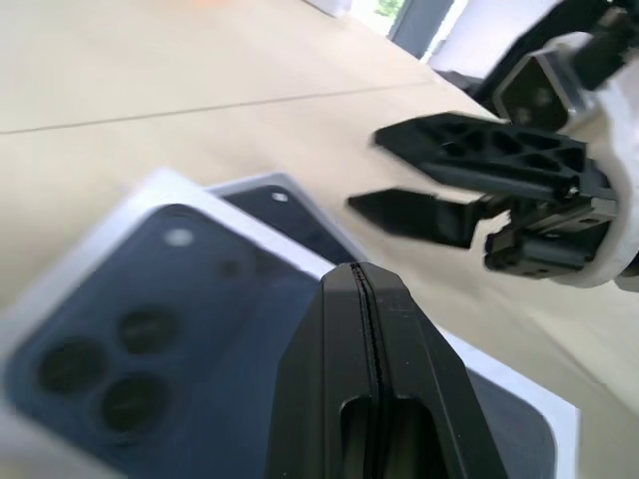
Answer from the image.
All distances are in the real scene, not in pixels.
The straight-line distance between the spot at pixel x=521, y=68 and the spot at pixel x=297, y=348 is 18.1cm.
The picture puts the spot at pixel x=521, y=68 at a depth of 18.3cm.
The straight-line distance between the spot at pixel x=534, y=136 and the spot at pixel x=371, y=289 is 10.4cm.
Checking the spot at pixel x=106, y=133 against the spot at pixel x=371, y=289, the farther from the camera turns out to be the spot at pixel x=106, y=133.
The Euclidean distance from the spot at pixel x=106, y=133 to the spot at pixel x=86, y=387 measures 13.8cm.
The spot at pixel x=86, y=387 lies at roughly 10.7cm from the camera.
